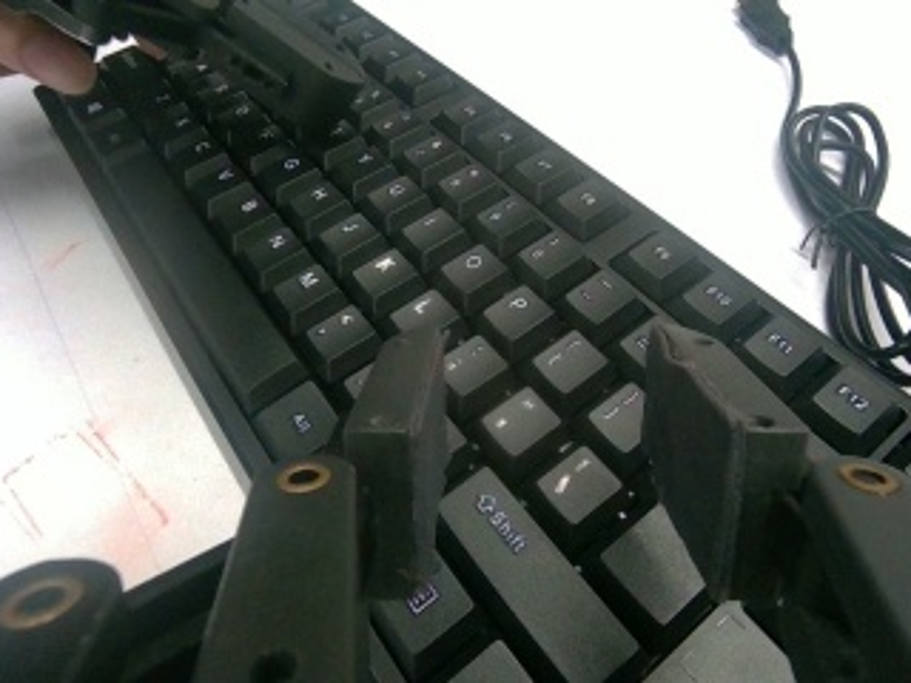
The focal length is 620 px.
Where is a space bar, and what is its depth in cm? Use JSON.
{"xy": [260, 365], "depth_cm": 15.2}
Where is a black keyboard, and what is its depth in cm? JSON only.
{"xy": [397, 223], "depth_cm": 17.9}
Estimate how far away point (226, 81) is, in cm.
22.5
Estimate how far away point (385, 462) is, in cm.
7.2
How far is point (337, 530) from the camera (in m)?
0.06
